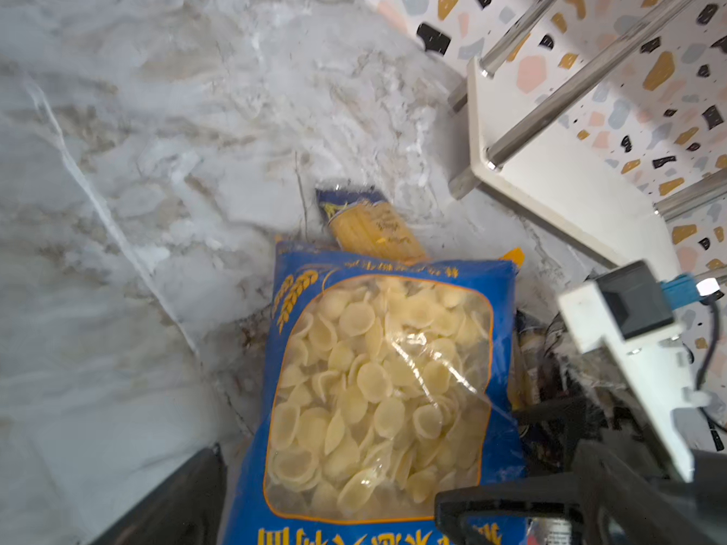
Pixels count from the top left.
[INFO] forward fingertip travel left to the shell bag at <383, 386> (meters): 0.093
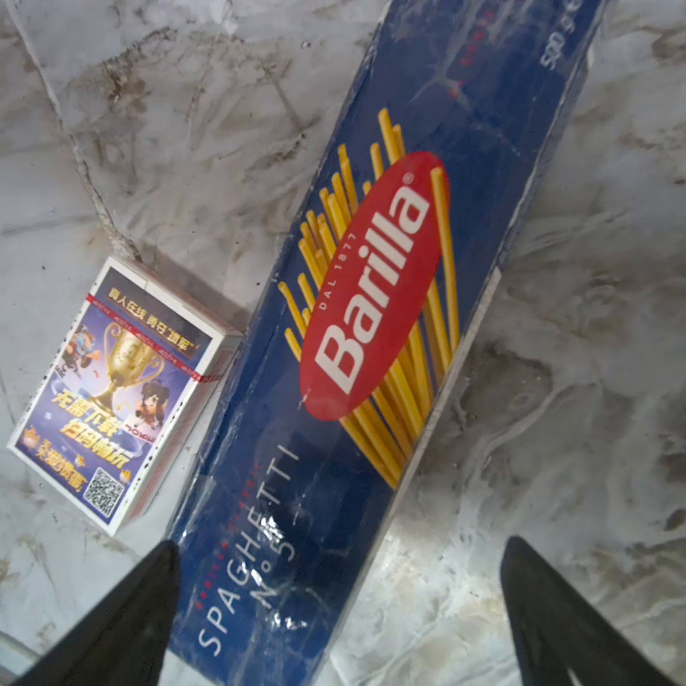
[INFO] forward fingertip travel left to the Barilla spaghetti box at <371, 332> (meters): 0.046
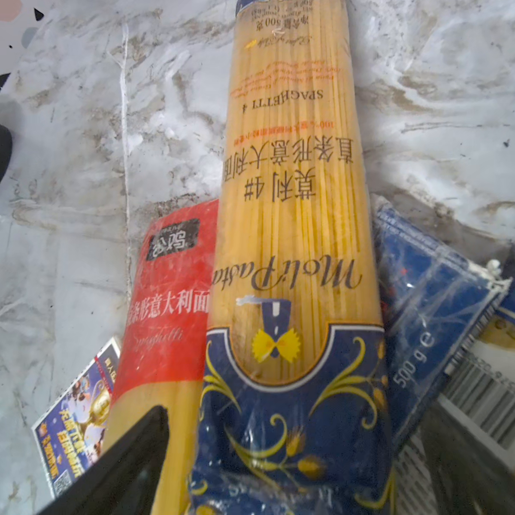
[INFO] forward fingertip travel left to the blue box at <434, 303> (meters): 0.034
